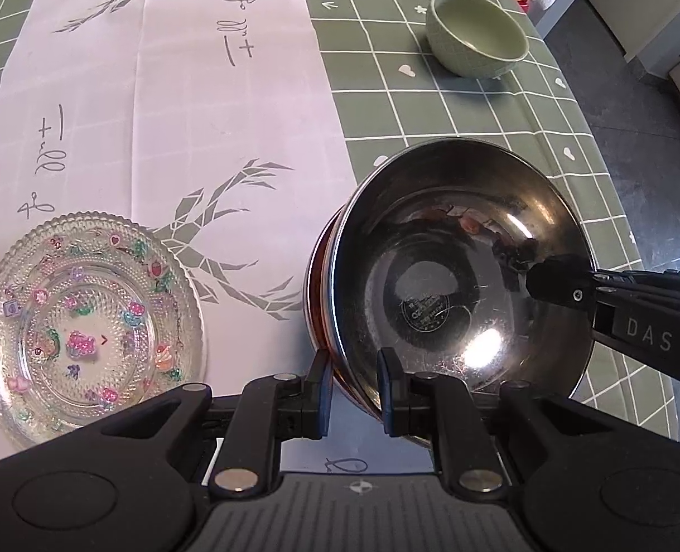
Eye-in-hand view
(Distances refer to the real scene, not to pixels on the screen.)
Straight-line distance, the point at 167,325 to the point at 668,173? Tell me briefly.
Looks like 226.2 cm.
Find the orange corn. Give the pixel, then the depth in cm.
I can't tell, because I don't see any orange corn.
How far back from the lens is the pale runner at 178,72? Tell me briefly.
Roughly 28.7 cm.
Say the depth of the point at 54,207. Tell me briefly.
Looks like 23.7 cm.
